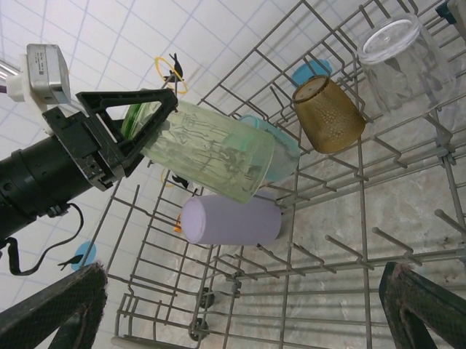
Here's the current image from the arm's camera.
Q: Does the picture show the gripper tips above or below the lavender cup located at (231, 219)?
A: In the picture, the gripper tips are below the lavender cup located at (231, 219).
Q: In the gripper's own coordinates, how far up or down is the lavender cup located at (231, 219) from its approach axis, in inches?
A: The up/down move of the end effector in its own frame that lines it up with the lavender cup located at (231, 219) is 5.6 in down.
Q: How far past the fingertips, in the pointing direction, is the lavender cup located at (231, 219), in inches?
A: The lavender cup located at (231, 219) is 9.4 in ahead.
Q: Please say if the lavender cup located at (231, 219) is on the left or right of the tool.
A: The lavender cup located at (231, 219)? left.
